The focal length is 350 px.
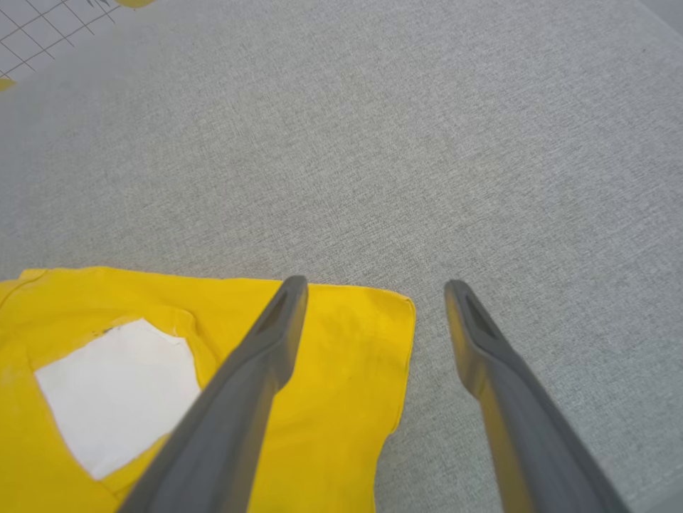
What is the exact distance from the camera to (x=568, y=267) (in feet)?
0.516

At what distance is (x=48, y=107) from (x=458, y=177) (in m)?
0.314

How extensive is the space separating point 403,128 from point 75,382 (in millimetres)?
203

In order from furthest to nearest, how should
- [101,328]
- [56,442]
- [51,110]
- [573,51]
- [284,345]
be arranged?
[51,110] → [573,51] → [101,328] → [56,442] → [284,345]

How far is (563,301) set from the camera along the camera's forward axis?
0.154 m

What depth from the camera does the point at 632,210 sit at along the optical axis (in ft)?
0.524

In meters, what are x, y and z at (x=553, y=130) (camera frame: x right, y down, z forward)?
(0.115, -0.068, 0.180)

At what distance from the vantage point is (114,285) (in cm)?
18.7

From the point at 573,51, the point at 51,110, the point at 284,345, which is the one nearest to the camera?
the point at 284,345

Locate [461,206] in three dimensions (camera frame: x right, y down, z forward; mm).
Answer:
(62, -25, 174)

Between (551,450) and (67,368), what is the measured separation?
192 millimetres

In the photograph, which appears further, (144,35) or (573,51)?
(144,35)

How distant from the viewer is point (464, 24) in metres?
0.218

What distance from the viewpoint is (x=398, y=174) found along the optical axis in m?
0.187

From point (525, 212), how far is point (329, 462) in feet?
0.479

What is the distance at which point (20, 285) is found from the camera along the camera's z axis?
0.598 ft

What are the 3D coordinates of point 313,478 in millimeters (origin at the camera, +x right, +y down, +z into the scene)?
(-11, 91, 144)

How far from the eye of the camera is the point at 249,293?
0.576ft

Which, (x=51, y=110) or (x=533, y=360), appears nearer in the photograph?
(x=533, y=360)

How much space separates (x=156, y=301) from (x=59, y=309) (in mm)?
46

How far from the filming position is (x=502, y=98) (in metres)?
0.193

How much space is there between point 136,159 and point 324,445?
203 mm

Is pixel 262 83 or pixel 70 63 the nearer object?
pixel 262 83
